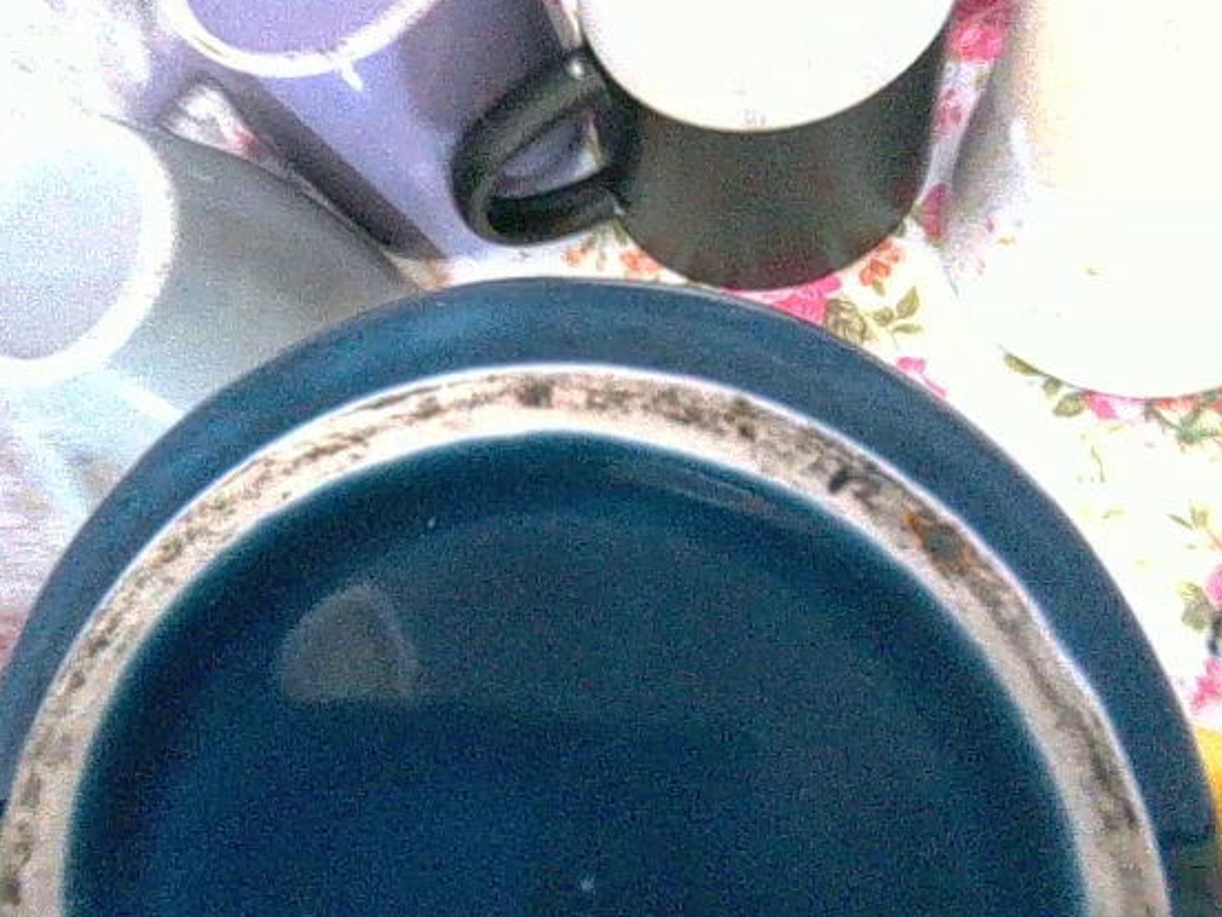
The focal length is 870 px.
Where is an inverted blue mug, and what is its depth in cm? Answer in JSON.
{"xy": [583, 634], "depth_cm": 6.7}
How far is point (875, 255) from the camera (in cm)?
22.6
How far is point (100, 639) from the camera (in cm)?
6.5
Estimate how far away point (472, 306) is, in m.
0.06
